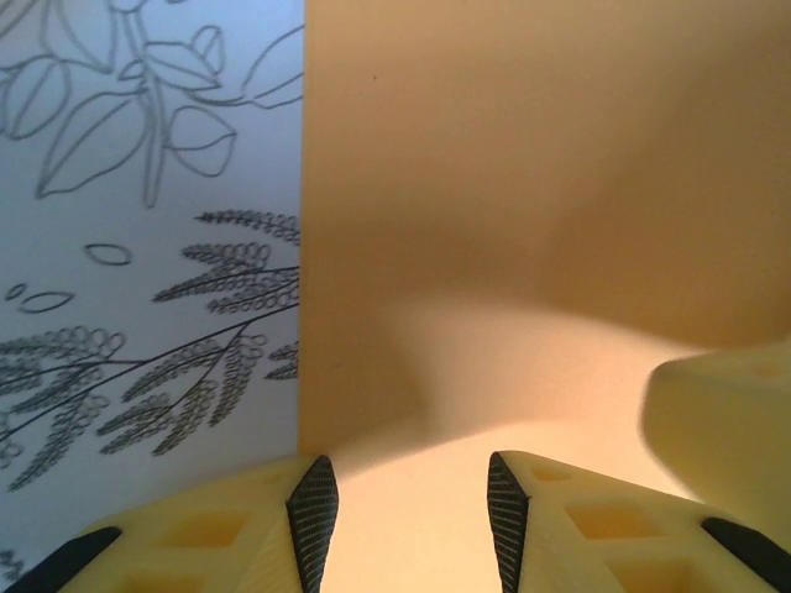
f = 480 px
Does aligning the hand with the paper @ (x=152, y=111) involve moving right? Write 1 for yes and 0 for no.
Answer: 0
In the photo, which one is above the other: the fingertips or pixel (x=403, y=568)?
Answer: the fingertips
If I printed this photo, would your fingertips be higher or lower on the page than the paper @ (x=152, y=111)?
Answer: lower
